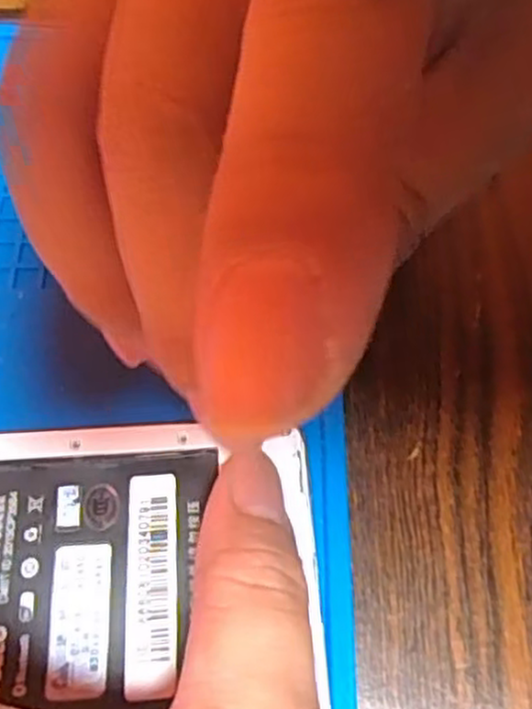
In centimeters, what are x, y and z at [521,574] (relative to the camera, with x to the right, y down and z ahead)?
(6.1, 5.0, 17.4)

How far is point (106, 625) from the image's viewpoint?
163 mm

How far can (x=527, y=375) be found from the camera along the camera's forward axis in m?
0.19

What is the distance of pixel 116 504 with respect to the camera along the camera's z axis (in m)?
0.17

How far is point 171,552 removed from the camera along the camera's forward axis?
6.64 inches

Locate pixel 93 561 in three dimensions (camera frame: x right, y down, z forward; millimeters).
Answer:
(-38, 45, 167)

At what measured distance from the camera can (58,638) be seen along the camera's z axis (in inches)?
6.36

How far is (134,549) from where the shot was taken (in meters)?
0.17

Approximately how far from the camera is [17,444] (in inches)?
6.85

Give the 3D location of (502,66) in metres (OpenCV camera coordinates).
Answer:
(0.042, -0.052, 0.121)

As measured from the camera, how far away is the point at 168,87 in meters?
0.09

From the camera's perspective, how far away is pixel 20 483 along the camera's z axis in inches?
6.83
